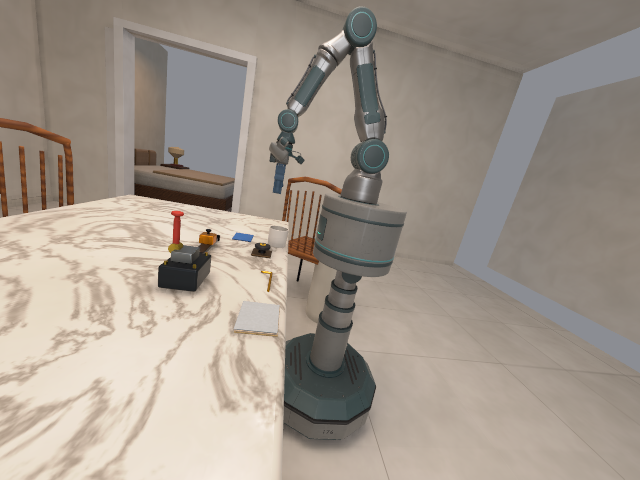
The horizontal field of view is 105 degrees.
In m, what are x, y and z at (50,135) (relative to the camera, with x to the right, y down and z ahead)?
(-1.184, -0.459, 1.084)

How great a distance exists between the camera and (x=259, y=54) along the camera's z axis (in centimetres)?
311.7

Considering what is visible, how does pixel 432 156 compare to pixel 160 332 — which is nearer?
pixel 160 332

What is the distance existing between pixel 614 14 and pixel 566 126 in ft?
6.192

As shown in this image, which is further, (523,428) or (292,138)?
(523,428)

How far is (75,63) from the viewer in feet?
9.627

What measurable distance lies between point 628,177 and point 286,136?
443.5 cm

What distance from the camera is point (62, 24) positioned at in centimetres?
282.0

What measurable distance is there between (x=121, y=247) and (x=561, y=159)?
17.766 feet

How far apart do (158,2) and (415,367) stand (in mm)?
4548

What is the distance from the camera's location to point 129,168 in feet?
10.999

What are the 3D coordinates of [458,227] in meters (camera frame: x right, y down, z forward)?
(2.317, -0.209, 4.126)

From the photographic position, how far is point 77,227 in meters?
0.848

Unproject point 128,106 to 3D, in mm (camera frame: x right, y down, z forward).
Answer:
(-2432, -1695, 3133)

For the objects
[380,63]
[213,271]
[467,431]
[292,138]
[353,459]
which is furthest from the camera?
[380,63]

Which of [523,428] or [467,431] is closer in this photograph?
[467,431]

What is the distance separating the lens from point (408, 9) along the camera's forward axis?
2.756 meters

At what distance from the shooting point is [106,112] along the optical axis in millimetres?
3108

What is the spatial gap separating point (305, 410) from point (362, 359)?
413mm

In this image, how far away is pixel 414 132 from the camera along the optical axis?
360.5 centimetres

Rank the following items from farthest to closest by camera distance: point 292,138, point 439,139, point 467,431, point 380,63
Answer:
point 439,139
point 380,63
point 467,431
point 292,138

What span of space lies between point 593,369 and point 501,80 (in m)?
3.691

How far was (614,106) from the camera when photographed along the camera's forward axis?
3.249 metres
